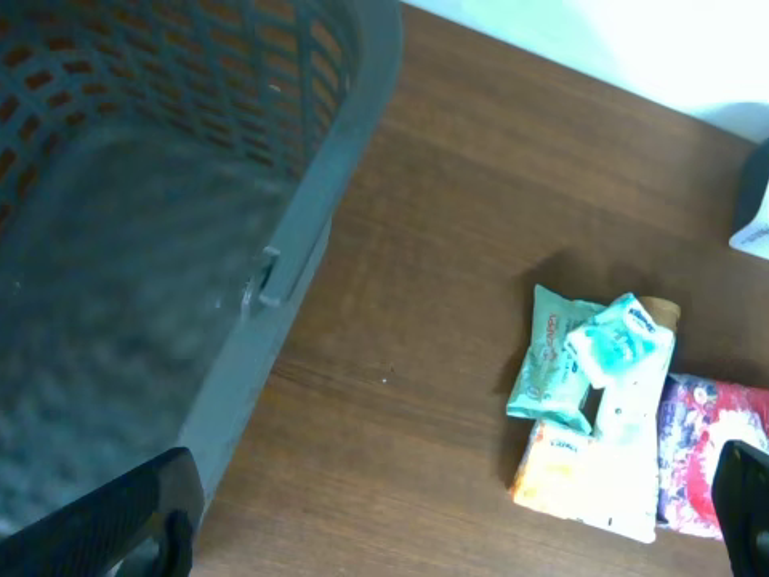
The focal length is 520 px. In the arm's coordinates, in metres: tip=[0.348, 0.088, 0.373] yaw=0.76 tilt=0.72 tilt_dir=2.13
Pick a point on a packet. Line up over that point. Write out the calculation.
Packet: at (550, 387)
Spot straight below the gripper: (382, 431)
Gap right in the picture ~ 0.144 m
Gap up in the picture ~ 0.040 m
Picture right, in the arm's axes = (cos(yaw), sin(yaw)) = (cos(0.76), sin(0.76)) = (0.725, 0.689)
Picture up, in the arm's axes = (-sin(yaw), cos(yaw)) = (-0.689, 0.725)
Move = gap right * picture right + gap up * picture up = 0.144 * (0.725, 0.689) + 0.040 * (-0.689, 0.725) = (0.077, 0.128) m
Goal = tip + move = (0.348, 0.088) + (0.077, 0.128) = (0.425, 0.216) m
Distance to move = sqrt(0.077**2 + 0.128**2) = 0.149 m
Lined up before the move (within 0.02 m)? 0.149 >= 0.02, so no
